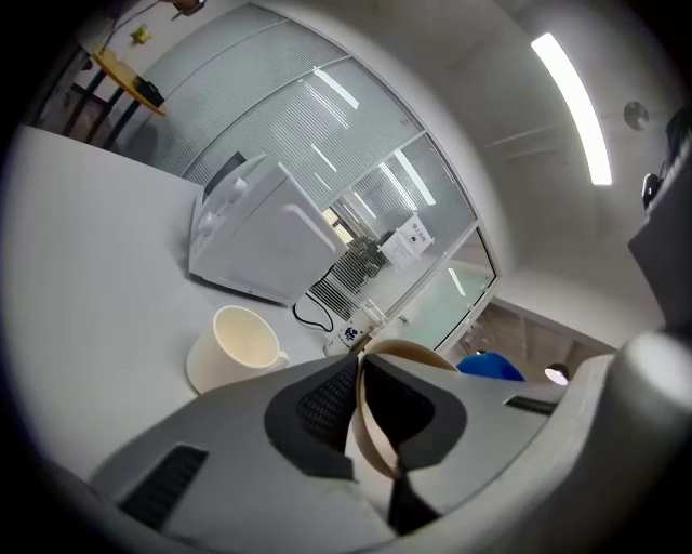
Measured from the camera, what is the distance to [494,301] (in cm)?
189.9

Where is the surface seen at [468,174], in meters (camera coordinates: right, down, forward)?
(1.162, -1.005, 1.339)

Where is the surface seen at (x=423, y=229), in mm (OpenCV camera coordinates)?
(591, -370, 1355)

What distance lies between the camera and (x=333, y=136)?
999 millimetres

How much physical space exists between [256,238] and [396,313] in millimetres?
1399

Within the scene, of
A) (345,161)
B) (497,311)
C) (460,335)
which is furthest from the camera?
(497,311)

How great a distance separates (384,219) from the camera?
4.115ft

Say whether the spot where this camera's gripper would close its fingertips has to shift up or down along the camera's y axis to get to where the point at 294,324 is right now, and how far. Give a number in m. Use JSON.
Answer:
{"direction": "down", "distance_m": 0.091}

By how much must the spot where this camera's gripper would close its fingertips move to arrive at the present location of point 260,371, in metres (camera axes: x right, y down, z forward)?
(-0.103, 0.045, 0.022)

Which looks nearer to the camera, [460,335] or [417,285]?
[417,285]

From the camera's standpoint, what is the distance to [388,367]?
0.085 metres

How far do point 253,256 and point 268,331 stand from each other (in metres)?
0.155

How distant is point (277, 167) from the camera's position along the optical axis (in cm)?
20.2

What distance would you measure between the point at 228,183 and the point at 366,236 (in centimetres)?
108.4

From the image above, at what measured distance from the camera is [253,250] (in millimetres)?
263

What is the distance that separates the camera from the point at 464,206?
55.66 inches

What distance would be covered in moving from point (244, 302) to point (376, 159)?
130.5 cm

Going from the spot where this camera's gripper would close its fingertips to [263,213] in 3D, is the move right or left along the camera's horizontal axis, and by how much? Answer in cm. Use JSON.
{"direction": "left", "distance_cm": 15.7}

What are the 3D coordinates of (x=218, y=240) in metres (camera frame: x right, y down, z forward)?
(-0.218, -0.049, 0.211)

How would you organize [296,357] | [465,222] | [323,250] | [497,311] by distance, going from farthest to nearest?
[497,311] > [465,222] > [323,250] > [296,357]

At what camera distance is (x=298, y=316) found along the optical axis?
473mm

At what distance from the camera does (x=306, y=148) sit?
3.203 ft

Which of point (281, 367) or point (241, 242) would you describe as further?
point (241, 242)

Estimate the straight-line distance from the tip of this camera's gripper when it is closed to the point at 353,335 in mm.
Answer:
320

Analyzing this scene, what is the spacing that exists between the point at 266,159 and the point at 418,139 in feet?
4.970

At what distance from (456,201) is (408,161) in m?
0.631

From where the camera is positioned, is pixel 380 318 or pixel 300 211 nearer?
pixel 300 211
